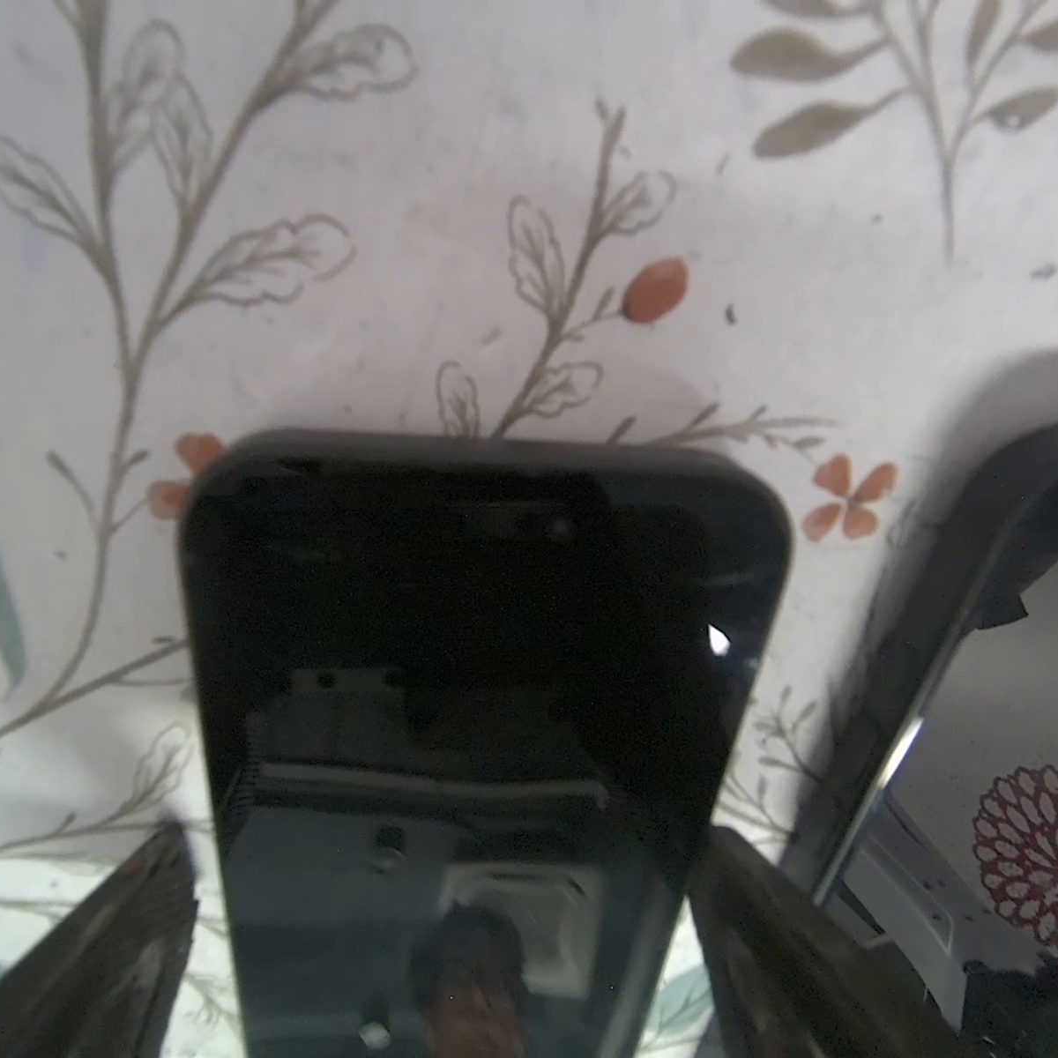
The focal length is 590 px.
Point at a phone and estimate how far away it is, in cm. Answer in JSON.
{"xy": [479, 622], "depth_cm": 7.3}
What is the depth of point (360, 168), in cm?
6.2
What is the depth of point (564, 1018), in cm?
10.5
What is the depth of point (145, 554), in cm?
7.7
